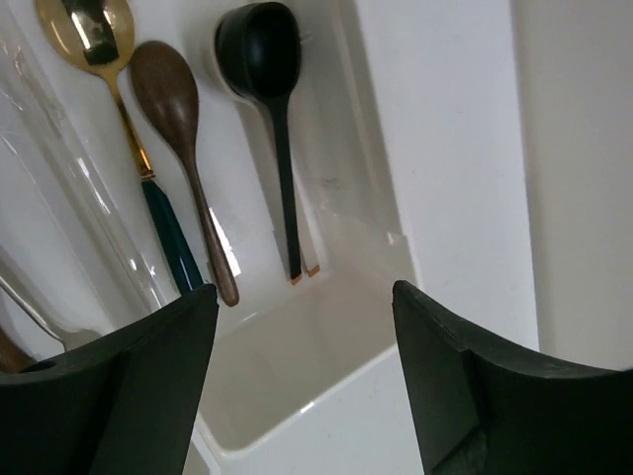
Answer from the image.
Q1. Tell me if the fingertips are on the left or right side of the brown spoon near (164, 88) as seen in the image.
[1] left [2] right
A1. 2

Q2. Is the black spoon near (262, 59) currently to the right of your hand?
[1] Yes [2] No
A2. 2

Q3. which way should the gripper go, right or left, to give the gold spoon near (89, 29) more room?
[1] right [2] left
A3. 1

